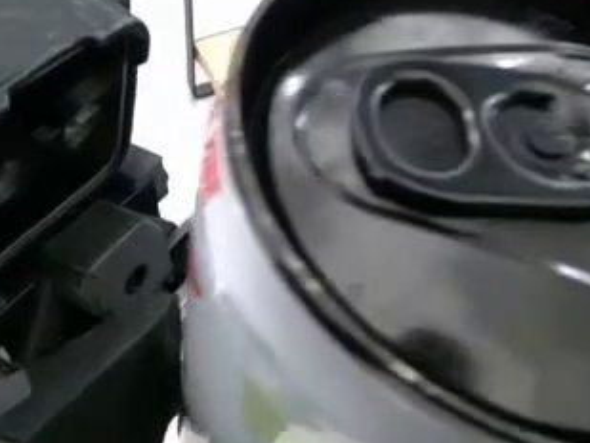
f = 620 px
[INFO] straight-line distance the surface at x=155, y=201 to the surface at x=415, y=126: 104 millimeters
[INFO] the surface at x=415, y=126 range from camera: 57 millimeters
[INFO] camera depth of the surface at x=155, y=201: 151 millimeters
[INFO] measured distance the surface at x=432, y=77 to the surface at x=522, y=69: 12 millimeters
[INFO] distance camera to the surface at x=548, y=81: 62 millimeters
[INFO] 3D distance between the surface at x=121, y=39 and the surface at x=548, y=81: 76 millimeters
[INFO] closer to camera (the surface at x=121, y=39 vs the surface at x=522, y=69): the surface at x=522, y=69
